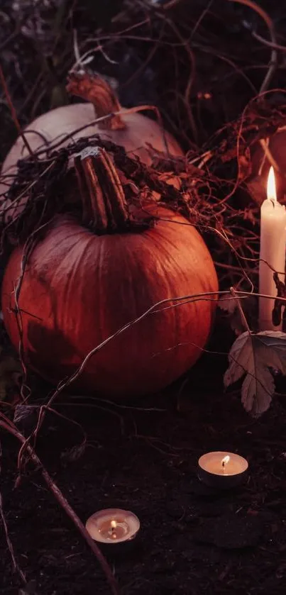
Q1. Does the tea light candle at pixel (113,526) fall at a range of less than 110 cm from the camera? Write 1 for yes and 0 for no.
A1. 1

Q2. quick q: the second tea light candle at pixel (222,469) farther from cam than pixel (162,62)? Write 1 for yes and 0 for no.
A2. 0

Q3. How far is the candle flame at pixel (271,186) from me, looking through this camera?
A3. 93.8 cm

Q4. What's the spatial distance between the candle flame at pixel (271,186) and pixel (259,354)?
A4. 17.9 cm

